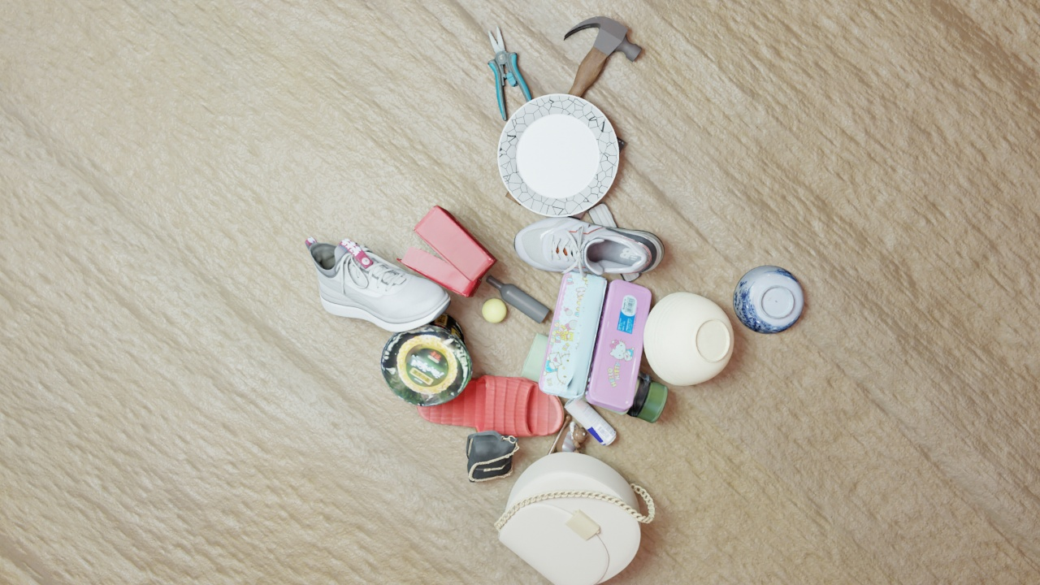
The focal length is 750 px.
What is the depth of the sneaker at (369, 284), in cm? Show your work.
Edges: (305, 241), (445, 311)
Real size across the view ≈ 23.6 cm
Size in the image = √((445 - 305)² + (311 - 241)²) = 157 px
Distance = focal length · real size / size in the image = 750 · 23.6 / 157 = 112.7 cm
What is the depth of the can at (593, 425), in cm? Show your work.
Edges: (569, 400), (613, 442)
Real size across the view ≈ 10.0 cm
Size in the image = √((613 - 569)² + (442 - 400)²) = 61 px
Distance = focal length · real size / size in the image = 750 · 10.0 / 61 = 123.0 cm
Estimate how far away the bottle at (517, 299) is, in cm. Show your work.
Edges: (485, 278), (546, 317)
Real size across the view ≈ 11.8 cm
Size in the image = √((546 - 485)² + (317 - 278)²) = 72 px
Distance = focal length · real size / size in the image = 750 · 11.8 / 72 = 122.9 cm
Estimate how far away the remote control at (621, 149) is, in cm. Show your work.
Edges: (625, 141), (578, 219)
Real size across the view ≈ 14.7 cm
Size in the image = √((625 - 578)² + (219 - 141)²) = 91 px
Distance = focal length · real size / size in the image = 750 · 14.7 / 91 = 121.2 cm
